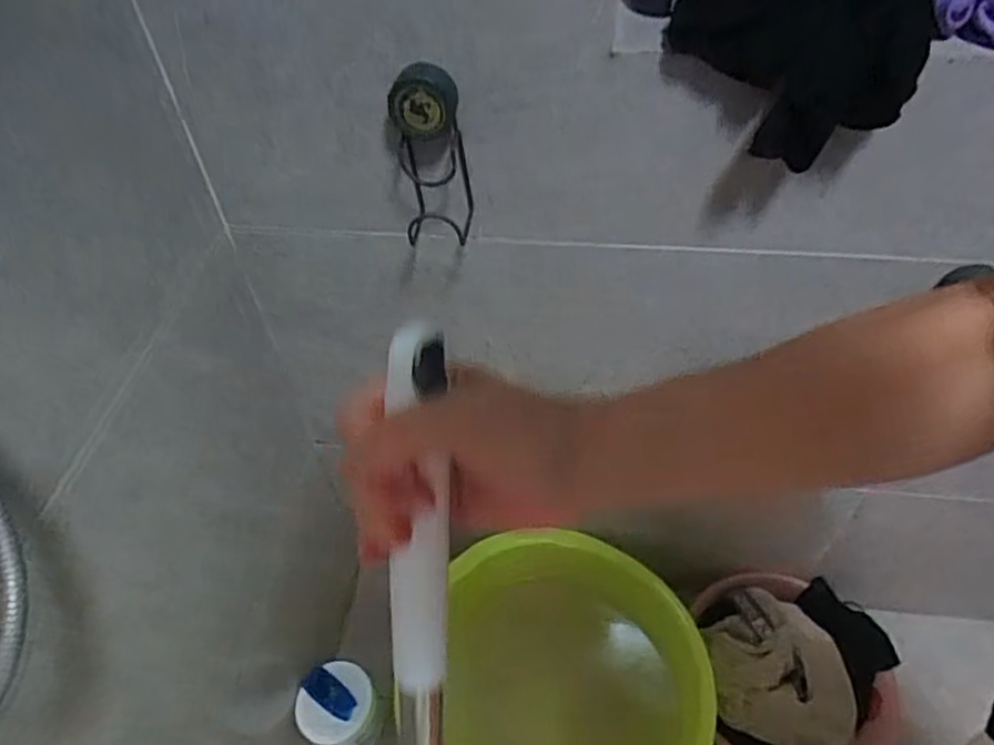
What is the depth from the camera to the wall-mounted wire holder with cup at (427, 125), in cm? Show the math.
Edges: (434, 64), (459, 246)
True size across the view ≈ 16.5 cm
Size in the image = √((459 - 434)² + (246 - 64)²) = 184 px
Focal length ≈ 690 px
Distance = focal length × true size / size in the image = 690 × 16.5 / 184 = 61.9 cm
